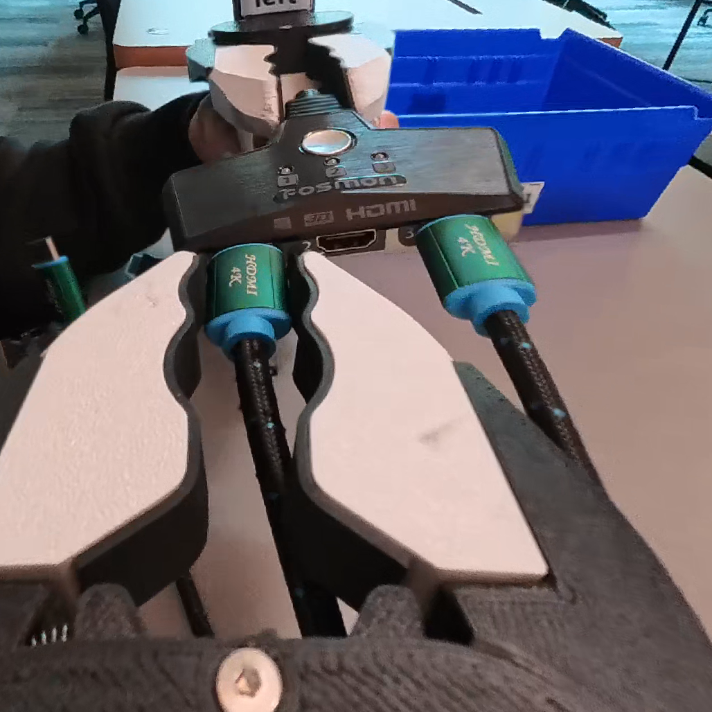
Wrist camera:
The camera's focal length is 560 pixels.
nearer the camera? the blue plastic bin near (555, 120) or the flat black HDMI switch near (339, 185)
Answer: flat black HDMI switch
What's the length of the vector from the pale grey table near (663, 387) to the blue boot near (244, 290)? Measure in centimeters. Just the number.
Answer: 32.5
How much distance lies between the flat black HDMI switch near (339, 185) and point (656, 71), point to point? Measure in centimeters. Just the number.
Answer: 47.7
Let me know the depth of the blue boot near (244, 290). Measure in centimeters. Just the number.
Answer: 12.4
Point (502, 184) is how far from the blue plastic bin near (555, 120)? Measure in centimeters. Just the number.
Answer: 29.8
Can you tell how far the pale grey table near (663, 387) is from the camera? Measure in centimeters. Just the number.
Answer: 37.8
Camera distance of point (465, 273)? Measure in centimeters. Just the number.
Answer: 13.8
